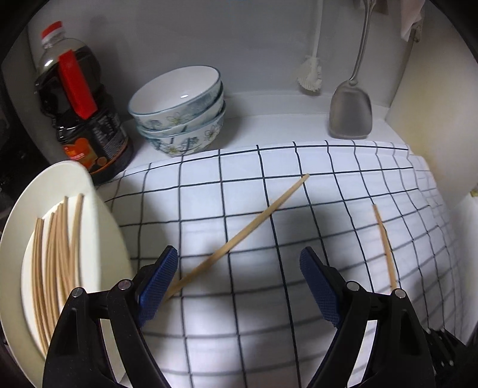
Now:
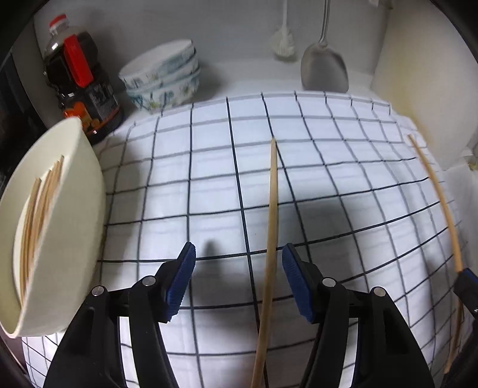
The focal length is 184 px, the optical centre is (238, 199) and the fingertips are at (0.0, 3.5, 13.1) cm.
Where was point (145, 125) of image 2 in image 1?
[164, 170]
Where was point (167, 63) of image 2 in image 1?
[192, 104]
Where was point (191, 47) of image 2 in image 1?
[217, 82]
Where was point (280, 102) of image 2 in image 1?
[313, 154]
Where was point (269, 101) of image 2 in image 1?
[302, 154]
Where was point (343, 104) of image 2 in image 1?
[369, 152]
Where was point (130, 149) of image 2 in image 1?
[150, 202]
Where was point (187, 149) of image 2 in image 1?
[220, 210]
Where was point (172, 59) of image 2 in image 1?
[198, 100]
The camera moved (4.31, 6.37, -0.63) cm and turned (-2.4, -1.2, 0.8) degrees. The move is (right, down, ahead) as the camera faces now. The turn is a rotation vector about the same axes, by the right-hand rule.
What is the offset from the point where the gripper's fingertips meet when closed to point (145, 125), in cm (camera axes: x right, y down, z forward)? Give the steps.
In image 1: (164, 170)
Lens distortion: too large to triangulate
Depth by eye ≈ 21.6 cm
Right of the camera ≈ -13.0 cm
Down from the camera ≈ -10.3 cm
From the fingertips = (right, down, depth) - fingertips = (-13.0, -10.3, 21.6) - (0.0, 3.5, 13.1) = (-13.0, -13.8, 8.5) cm
Is that point where the fingertips would close? no
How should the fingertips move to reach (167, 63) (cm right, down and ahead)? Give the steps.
In image 1: (192, 104)
Lens distortion: too large to triangulate
Depth by eye ≈ 16.3 cm
Right of the camera ≈ -8.6 cm
Down from the camera ≈ -16.4 cm
From the fingertips = (right, down, depth) - fingertips = (-8.6, -16.4, 16.3) - (0.0, 3.5, 13.1) = (-8.6, -19.9, 3.2) cm
Is that point where the fingertips would close? no
